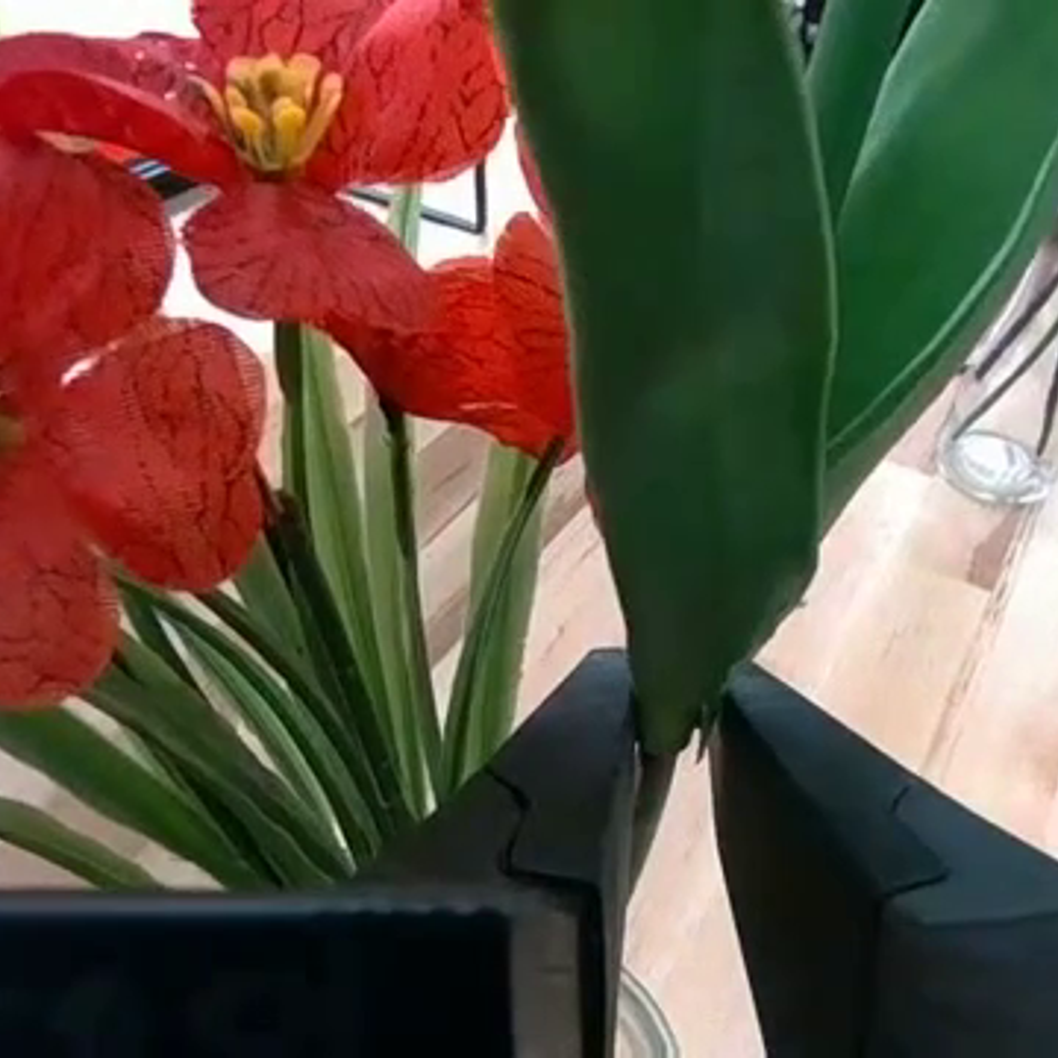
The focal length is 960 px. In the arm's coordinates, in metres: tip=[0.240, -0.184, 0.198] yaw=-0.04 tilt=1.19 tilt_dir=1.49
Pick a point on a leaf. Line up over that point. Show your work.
Leaf: pixel (656, 83)
Going straight down, the gripper lands at: (681, 702)
Error right in the image ≈ -0.012 m
Error up in the image ≈ 0.002 m
Image right, in the arm's axes = (cos(yaw), sin(yaw)) = (cos(-0.04), sin(-0.04)) = (0.999, -0.040)
Image up, in the arm's axes = (-sin(yaw), cos(yaw)) = (0.040, 0.999)
Move = error right · image right + error up · image up = -0.012 · (0.999, -0.040) + 0.002 · (0.040, 0.999) = (-0.012, 0.002) m
Goal = tip + move = (0.240, -0.184) + (-0.012, 0.002) = (0.228, -0.182) m
Distance to move = √((-0.012)² + 0.002²) = 0.012 m
Already lined up (within 0.02 m)? 0.012 < 0.02, so yes
